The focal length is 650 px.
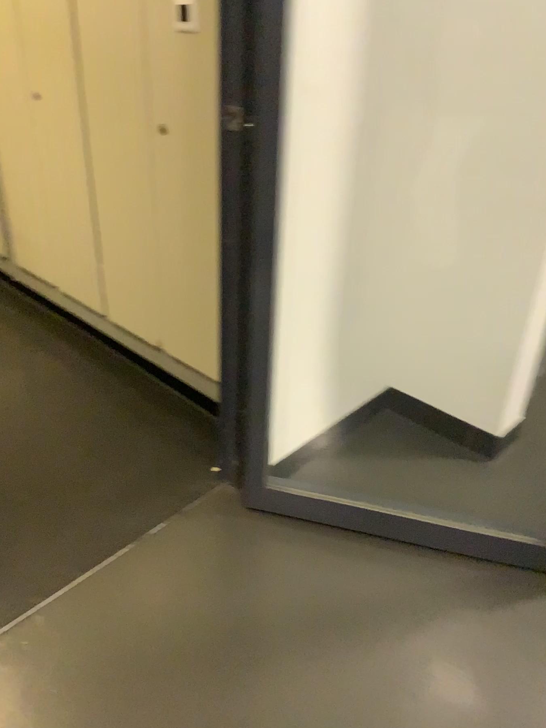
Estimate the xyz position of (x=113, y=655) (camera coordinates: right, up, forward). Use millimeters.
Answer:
(-373, -685, 1518)

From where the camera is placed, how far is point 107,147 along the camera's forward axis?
2.11 m

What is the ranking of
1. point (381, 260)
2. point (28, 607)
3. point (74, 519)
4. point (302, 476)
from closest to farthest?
point (28, 607)
point (74, 519)
point (302, 476)
point (381, 260)

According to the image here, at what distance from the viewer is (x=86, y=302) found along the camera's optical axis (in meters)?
2.60

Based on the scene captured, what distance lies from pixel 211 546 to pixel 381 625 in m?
0.51

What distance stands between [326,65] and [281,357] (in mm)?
793

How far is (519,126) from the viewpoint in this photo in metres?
1.76

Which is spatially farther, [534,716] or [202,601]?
[202,601]

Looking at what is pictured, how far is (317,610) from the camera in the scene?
165 centimetres

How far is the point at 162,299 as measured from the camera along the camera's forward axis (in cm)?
220

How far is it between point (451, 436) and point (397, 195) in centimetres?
87

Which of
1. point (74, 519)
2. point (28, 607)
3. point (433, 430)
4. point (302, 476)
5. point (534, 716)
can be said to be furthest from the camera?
point (433, 430)

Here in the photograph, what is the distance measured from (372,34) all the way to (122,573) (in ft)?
5.13

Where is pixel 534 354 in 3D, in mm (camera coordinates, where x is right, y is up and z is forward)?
(1012, 37, 2507)

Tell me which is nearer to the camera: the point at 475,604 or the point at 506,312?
the point at 475,604

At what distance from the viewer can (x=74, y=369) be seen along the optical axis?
260 centimetres

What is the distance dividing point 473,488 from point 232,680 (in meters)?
1.00

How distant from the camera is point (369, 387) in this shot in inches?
94.0

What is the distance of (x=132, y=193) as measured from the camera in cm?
211

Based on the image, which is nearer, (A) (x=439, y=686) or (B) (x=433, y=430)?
(A) (x=439, y=686)

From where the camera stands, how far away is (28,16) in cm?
219

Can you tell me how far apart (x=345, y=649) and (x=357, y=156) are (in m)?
1.31

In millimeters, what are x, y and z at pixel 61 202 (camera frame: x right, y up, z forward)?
(-801, 614, 2448)
